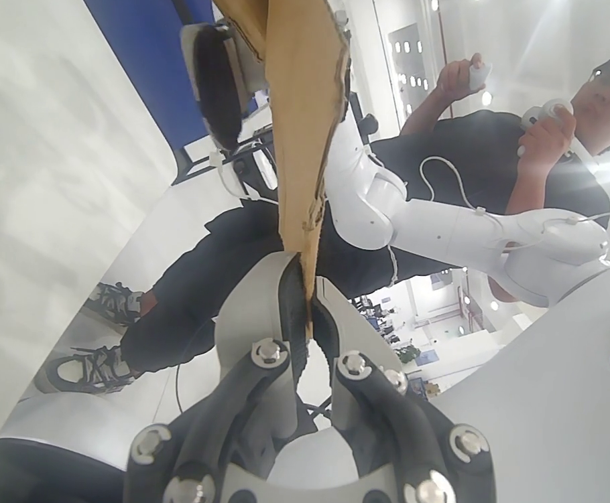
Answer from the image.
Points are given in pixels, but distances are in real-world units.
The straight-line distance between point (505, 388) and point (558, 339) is 7.2 cm.
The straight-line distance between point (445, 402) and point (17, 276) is 43.3 cm.
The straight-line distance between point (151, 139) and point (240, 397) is 53.6 cm.
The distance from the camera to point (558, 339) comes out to 29.8 cm.
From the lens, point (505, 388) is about 31.0 cm away.
